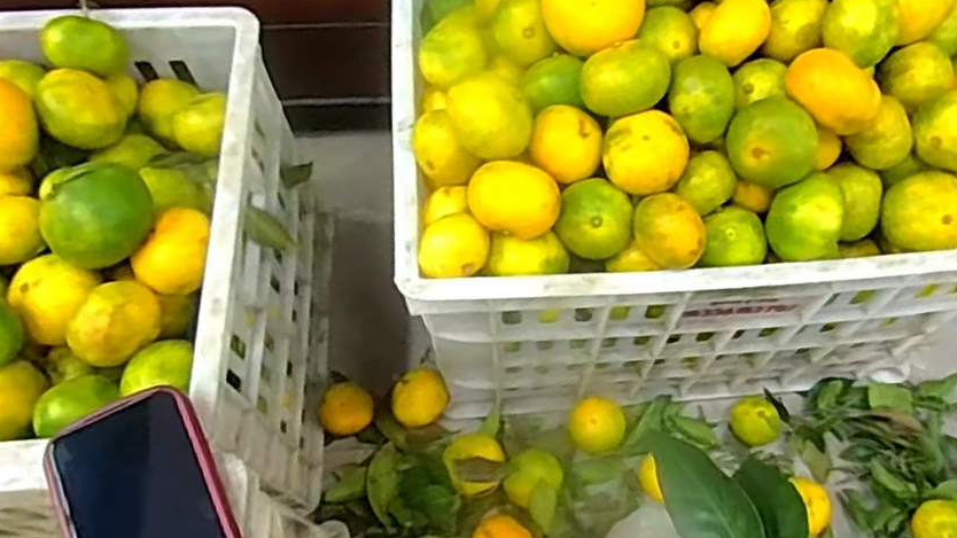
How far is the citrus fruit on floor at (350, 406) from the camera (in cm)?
73.9
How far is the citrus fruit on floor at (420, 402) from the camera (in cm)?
73.4
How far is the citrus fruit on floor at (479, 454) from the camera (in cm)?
72.0
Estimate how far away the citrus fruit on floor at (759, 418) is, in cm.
75.2
